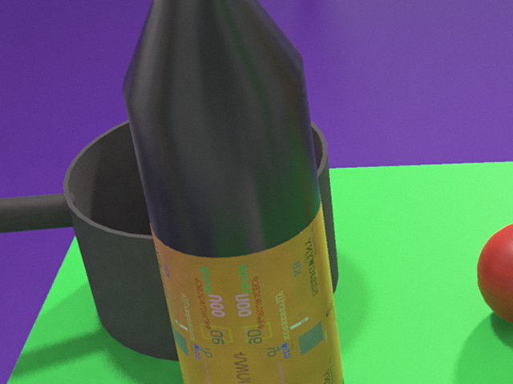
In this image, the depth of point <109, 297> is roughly 818 millimetres.
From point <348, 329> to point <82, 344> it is 172 millimetres.
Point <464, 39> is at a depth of 2627 millimetres.
